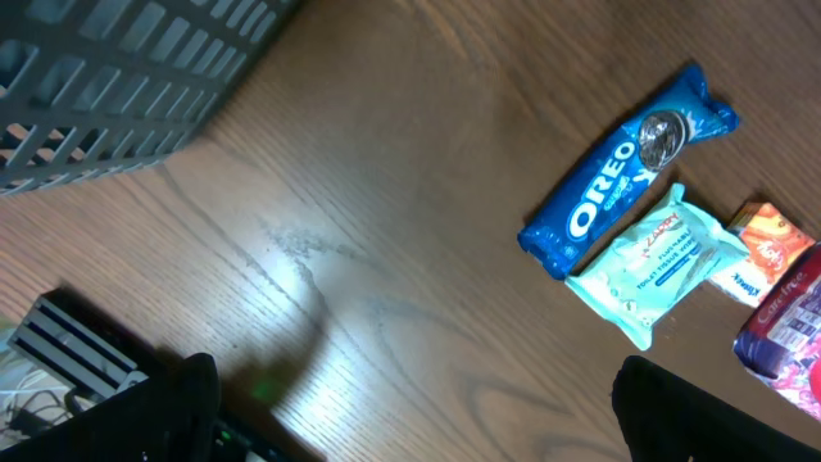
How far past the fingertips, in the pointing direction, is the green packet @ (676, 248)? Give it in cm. 21.3 centimeters.
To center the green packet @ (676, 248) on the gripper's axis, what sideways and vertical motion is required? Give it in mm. Right by 205 millimeters; down by 81 millimeters.
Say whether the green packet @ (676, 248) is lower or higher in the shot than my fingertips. Higher.
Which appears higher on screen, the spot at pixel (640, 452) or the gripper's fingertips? The gripper's fingertips.
